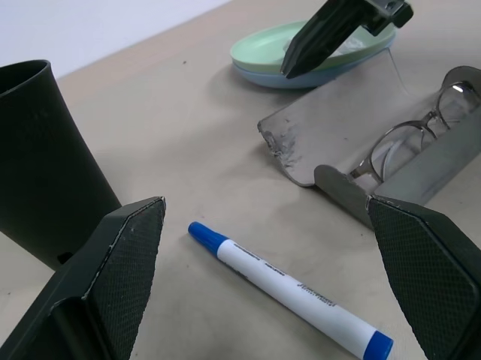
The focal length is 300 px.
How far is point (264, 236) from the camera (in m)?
0.17
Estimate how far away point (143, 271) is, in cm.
8.1
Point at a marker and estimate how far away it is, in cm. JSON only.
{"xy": [359, 337], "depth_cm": 10.8}
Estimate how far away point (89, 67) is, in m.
0.55
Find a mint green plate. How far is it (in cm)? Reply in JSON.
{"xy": [259, 52], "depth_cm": 39.1}
